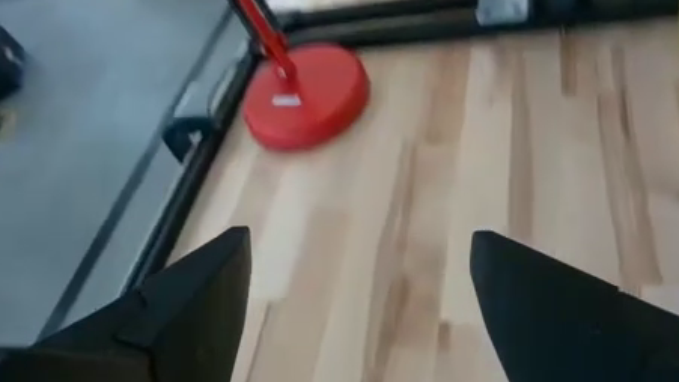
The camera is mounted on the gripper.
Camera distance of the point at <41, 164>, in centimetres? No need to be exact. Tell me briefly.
Roughly 219 cm from the viewpoint.
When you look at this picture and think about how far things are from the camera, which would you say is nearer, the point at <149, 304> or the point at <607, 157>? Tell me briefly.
The point at <149, 304> is nearer the lens.
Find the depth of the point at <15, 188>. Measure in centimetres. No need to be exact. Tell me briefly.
It's about 214 cm away.
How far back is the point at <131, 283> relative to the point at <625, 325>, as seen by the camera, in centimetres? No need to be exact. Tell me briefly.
The gap is 39 cm.
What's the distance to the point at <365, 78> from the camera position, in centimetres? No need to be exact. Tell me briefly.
That's 53 cm.
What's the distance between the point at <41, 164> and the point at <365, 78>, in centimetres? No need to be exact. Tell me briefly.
Roughly 218 cm.
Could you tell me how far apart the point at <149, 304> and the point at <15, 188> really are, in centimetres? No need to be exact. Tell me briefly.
It's about 252 cm.
